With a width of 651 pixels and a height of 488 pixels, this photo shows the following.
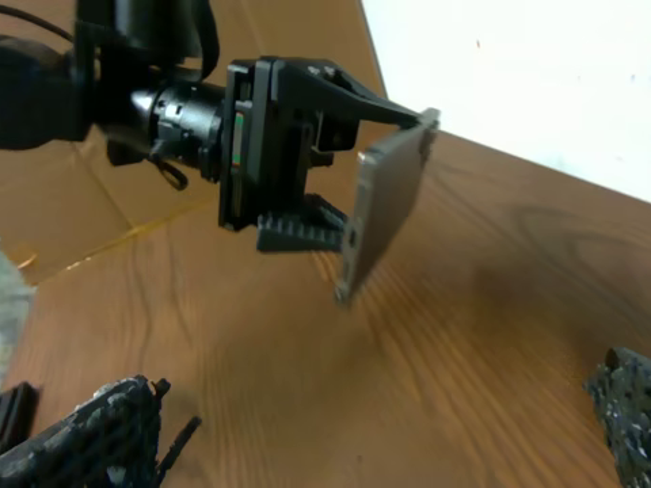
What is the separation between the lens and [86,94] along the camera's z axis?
0.26 metres

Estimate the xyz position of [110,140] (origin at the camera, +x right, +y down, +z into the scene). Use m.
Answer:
(-0.133, -0.065, 0.284)

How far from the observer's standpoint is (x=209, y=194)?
3.092ft

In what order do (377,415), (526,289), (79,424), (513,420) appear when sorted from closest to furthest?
1. (79,424)
2. (513,420)
3. (377,415)
4. (526,289)

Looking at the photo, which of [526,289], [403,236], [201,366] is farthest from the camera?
[403,236]

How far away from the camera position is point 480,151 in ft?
2.30

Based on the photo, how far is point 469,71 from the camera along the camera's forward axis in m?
0.66

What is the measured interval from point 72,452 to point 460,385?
1.145 feet

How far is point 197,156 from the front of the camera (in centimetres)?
26.0

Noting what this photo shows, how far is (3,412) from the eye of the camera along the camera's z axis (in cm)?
54.8

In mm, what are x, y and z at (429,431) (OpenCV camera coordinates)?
(84, 152, 350)

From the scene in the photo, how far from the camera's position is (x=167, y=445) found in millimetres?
442

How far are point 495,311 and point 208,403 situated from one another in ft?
1.01

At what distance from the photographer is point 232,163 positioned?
0.25 m

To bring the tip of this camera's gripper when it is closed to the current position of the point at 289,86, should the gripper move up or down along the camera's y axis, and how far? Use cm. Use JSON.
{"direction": "up", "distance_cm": 11.3}

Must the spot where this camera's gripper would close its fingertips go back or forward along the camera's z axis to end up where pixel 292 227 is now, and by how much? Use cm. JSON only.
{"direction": "forward", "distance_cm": 17.7}

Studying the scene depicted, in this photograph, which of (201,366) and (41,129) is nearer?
(41,129)

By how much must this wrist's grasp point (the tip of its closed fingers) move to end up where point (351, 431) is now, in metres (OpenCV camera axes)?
(0.016, 0.127, 0.283)

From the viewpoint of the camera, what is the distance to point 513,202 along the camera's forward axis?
21.84 inches

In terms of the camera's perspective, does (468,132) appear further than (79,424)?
Yes

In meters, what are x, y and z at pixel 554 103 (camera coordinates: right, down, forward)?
(0.290, -0.178, 0.534)

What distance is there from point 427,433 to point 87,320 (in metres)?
0.57

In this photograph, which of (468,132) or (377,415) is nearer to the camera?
(377,415)

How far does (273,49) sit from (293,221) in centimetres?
69.4

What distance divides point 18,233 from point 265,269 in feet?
1.74

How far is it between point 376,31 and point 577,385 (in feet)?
2.55

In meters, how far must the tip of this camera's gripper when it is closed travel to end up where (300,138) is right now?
0.21
